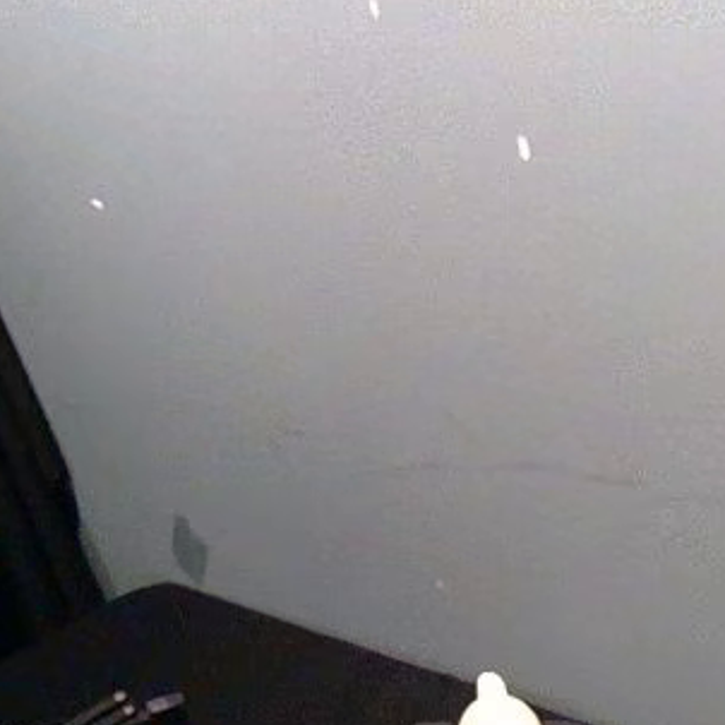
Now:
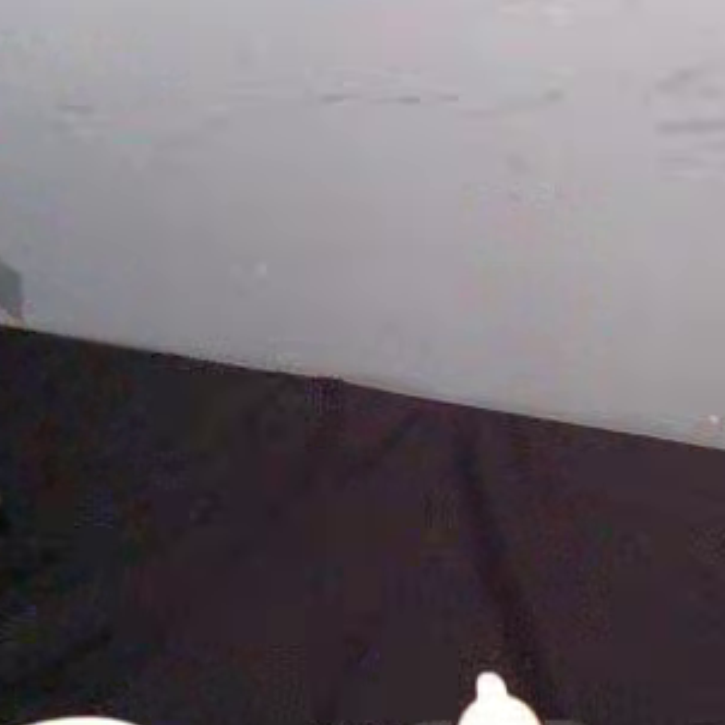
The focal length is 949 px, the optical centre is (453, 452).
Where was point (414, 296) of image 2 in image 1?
[580, 632]
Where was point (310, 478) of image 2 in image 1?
out of view
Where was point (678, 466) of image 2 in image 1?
out of view
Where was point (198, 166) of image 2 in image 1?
[394, 495]
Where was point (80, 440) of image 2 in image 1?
[256, 722]
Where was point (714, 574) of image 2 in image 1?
out of view
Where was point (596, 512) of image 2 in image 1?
out of view
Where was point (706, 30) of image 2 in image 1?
out of view
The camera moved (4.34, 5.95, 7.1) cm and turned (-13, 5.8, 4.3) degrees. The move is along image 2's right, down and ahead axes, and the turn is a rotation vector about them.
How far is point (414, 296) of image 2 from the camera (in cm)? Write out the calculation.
Same point in image 1: (580, 632)
Lens distortion: small
Without the rotation = (580, 632) rotated by (13, -5.8, -4.3) degrees = (486, 408)
Disparity in y = 408 - 296 = 112 px
Pixels from centre = 408 - 452 = -44 px
Depth = (focal length × move down - pixels from centre × move ahead) / disparity = (949 × 5.95 - (-44) × 7.1) / 112 = (5646.55 - (-312.4)) / 112 = 5958.95 / 112 = 53.2 cm
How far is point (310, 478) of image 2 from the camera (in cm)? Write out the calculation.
Same point in image 1: out of view, so can't triangulate
Depth by eye ≈ 52.1 cm
